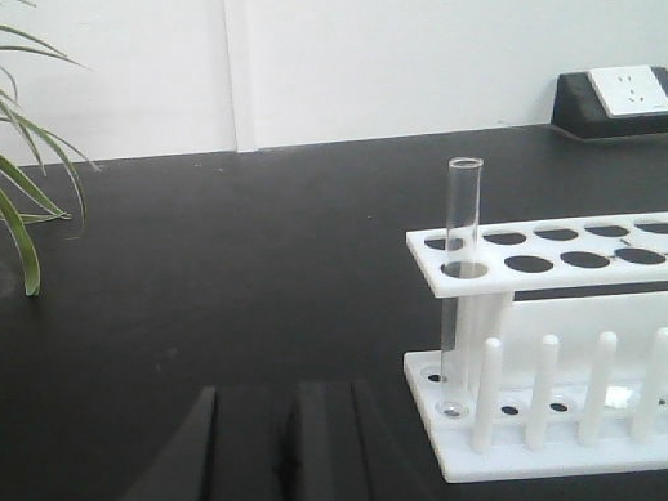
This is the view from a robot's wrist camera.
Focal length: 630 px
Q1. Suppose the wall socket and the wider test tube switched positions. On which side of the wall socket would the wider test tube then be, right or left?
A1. Right

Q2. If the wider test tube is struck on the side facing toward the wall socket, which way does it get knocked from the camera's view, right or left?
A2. Left

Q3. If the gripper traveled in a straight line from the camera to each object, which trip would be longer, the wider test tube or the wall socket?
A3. The wall socket

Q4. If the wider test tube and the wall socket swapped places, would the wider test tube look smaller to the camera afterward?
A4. Yes

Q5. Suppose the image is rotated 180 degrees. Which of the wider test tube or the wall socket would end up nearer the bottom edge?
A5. The wall socket

